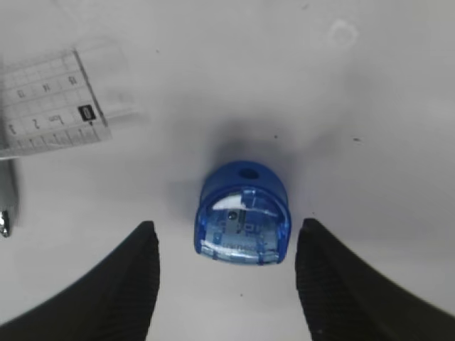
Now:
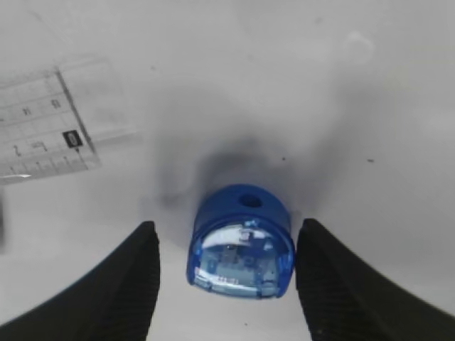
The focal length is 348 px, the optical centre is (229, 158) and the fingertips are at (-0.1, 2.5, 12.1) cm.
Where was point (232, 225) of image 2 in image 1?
[234, 195]
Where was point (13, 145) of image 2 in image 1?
[33, 119]
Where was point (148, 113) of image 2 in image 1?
[155, 92]
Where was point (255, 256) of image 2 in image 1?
[255, 223]
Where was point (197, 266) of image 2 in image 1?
[203, 237]
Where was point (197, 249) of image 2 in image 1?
[202, 218]
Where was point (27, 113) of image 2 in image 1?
[46, 89]
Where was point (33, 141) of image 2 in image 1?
[51, 115]
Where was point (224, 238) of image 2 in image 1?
[226, 207]
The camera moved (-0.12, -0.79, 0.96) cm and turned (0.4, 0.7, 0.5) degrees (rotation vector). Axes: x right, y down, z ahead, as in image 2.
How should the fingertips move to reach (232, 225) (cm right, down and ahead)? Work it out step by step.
In image 1: (234, 195)
Lens distortion: small
With the camera's turn undone = (234, 195) rotated by (-0.4, -0.7, -0.5) degrees = (230, 197)
Parallax in y = 197 - 225 = -28 px
Pixels from centre = 197 - 158 = 39 px
Depth = (focal length · move down - pixels from centre · move ahead) / parallax = (348 · (-0.79) - 39 · 0.96) / (-28) = (-274.92 - 37.44) / (-28) = -312.36 / (-28) = 11.2 cm
Right of the camera = (x - centre x) · depth / focal length = (232 - 229) · 11.2 / 348 = 0.1 cm
Down from the camera = (y - centre y) · depth / focal length = (225 - 158) · 11.2 / 348 = 2.2 cm
Offset = (right, down, depth) - fingertips = (0.1, 2.2, 11.2) - (-0.1, 2.5, 12.1) = (0.2, -0.3, -0.9) cm
If I closed now, would that point be between the fingertips? yes
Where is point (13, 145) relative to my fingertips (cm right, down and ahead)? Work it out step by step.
In image 1: (33, 119)
Lens distortion: small
With the camera's turn undone = (33, 119) rotated by (-0.4, -0.7, -0.5) degrees = (27, 123)
Parallax in y = 123 - 145 = -22 px
Pixels from centre = 123 - 158 = -35 px
Depth = (focal length · move down - pixels from centre · move ahead) / parallax = (348 · (-0.79) - (-35) · 0.96) / (-22) = (-274.92 - (-33.6)) / (-22) = -241.32 / (-22) = 11.0 cm
Right of the camera = (x - centre x) · depth / focal length = (13 - 229) · 11.0 / 348 = -6.8 cm
Down from the camera = (y - centre y) · depth / focal length = (145 - 158) · 11.0 / 348 = -0.4 cm
Offset = (right, down, depth) - fingertips = (-6.8, -0.4, 11.0) - (-0.1, 2.5, 12.1) = (-6.7, -2.9, -1.1) cm
If I closed now, would that point be between the fingertips? no
